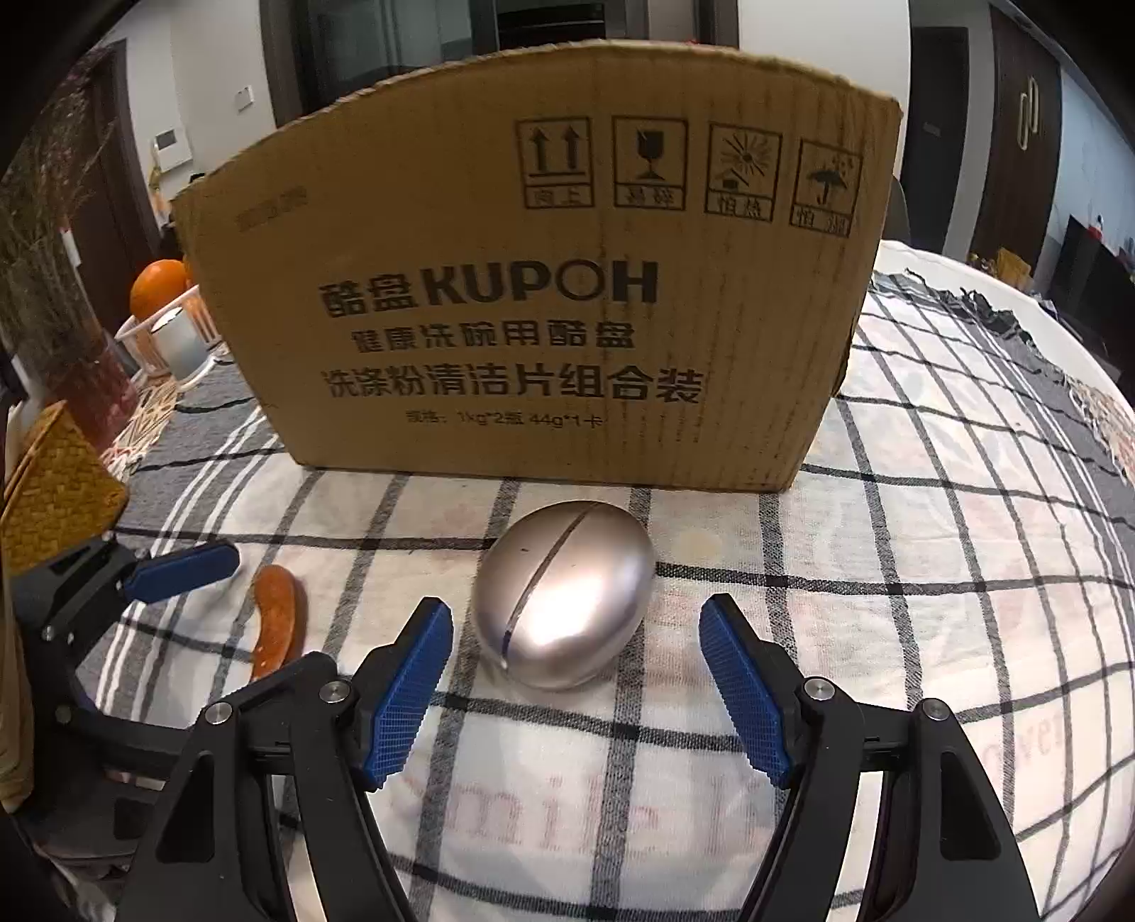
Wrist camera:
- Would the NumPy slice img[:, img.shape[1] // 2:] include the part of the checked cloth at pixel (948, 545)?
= yes
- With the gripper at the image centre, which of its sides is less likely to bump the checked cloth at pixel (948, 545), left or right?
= left
